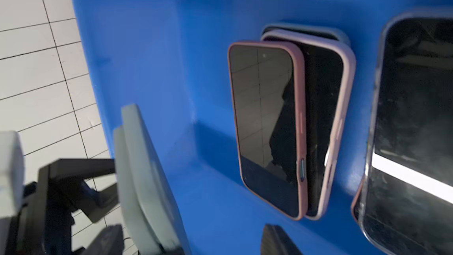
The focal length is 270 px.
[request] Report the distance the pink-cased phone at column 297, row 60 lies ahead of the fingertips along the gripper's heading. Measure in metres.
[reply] ~0.116 metres
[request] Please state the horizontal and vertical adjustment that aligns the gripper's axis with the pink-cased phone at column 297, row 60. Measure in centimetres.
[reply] Right by 7.3 centimetres, up by 2.1 centimetres
